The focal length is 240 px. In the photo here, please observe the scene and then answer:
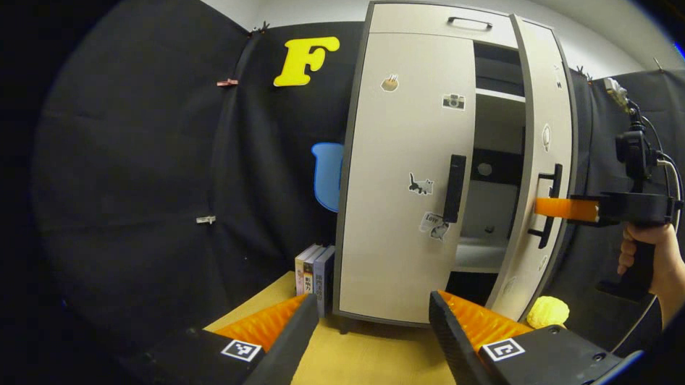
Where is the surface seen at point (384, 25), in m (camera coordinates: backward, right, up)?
(-0.424, 0.087, 0.468)

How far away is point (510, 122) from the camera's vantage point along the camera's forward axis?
0.565 meters

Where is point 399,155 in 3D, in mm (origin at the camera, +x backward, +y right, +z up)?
(-452, 114, 86)

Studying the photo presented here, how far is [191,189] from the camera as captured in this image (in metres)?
0.863

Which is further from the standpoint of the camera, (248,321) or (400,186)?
(400,186)

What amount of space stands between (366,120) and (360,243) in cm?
30.4

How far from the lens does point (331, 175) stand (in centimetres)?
91.8

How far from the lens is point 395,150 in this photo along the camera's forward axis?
1.487 ft

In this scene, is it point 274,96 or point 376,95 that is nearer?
point 376,95

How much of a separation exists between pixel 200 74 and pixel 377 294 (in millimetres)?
1166

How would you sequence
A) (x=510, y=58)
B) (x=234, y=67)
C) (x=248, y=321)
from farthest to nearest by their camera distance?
(x=234, y=67) → (x=510, y=58) → (x=248, y=321)

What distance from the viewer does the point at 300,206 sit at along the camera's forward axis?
0.968 metres

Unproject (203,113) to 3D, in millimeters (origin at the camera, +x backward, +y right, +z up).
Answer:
(-848, -638, 386)

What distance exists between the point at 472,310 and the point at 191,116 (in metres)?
1.103

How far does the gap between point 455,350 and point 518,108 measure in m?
0.616

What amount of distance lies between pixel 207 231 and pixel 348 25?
1279 millimetres

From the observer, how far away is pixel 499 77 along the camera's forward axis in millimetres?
528

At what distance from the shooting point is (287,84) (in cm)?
90.7

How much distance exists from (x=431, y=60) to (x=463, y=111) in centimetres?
15.4

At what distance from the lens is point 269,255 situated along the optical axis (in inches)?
40.74

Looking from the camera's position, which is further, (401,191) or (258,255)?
(258,255)

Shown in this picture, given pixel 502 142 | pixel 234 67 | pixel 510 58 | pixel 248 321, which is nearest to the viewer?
pixel 248 321

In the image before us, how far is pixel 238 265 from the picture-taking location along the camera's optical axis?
106.5cm
